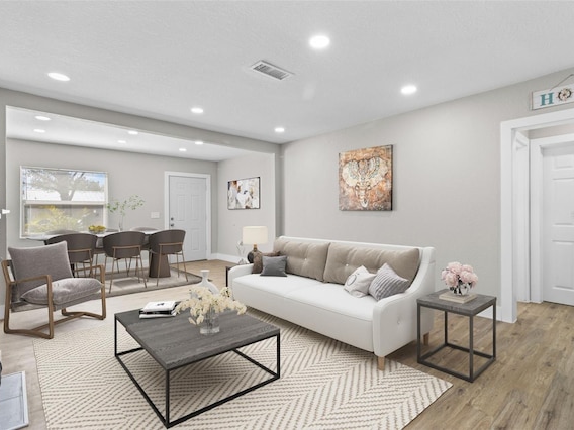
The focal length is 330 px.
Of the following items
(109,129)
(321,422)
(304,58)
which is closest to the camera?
(321,422)

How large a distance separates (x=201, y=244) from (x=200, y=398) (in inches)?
238

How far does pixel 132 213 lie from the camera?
6.77 meters

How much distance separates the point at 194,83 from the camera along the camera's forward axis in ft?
11.1

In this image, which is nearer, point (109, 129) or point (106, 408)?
point (106, 408)

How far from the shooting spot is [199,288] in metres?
2.30

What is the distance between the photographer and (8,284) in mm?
3071

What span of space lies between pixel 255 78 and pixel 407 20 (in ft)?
4.97

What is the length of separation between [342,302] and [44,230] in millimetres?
5628

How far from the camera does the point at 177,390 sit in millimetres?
2163

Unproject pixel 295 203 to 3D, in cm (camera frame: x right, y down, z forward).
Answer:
(16, -21, 600)

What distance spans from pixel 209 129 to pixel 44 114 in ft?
7.00

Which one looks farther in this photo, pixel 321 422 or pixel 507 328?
pixel 507 328

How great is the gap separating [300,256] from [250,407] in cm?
202

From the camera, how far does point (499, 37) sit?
8.30 feet

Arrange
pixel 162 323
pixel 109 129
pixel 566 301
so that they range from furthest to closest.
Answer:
pixel 109 129 → pixel 566 301 → pixel 162 323

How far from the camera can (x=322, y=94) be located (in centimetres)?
373

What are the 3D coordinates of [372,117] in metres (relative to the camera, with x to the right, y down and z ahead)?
(1.19, -1.36, 4.61)

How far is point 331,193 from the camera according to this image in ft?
17.5

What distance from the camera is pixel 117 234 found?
16.3 ft

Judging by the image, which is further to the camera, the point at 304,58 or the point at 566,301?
the point at 566,301

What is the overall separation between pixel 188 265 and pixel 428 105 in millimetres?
5547

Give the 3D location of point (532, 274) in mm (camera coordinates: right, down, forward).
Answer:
(3104, 749, 4198)
